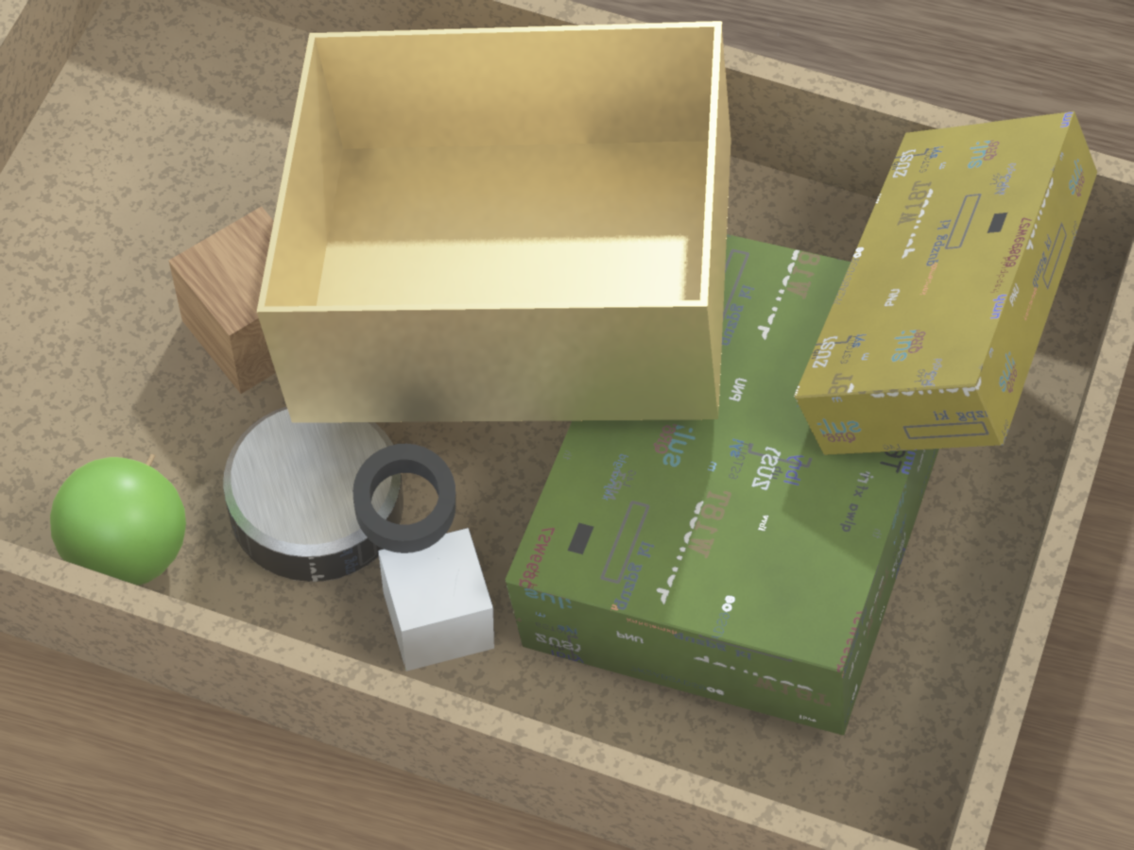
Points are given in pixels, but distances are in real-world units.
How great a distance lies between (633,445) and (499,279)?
0.368 ft

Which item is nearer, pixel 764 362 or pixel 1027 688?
pixel 1027 688

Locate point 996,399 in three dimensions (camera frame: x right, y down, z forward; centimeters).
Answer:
(18.9, -1.1, 111.1)

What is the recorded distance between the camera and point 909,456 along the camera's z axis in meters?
1.16

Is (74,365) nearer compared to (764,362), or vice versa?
(764,362)

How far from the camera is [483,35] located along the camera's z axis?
1217mm

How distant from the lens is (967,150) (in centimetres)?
122.3

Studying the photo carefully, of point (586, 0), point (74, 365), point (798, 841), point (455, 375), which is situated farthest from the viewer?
point (586, 0)

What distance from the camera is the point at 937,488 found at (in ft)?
4.09

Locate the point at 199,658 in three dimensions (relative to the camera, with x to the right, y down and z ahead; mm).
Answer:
(-166, 106, 1143)

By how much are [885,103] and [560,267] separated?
0.633 feet

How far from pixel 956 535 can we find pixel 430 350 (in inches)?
11.16

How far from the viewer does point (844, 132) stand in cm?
129.8

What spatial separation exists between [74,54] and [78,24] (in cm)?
1.7

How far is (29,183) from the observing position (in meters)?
1.33

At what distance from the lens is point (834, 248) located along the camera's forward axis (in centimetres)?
131.8

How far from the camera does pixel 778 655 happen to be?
3.647 feet
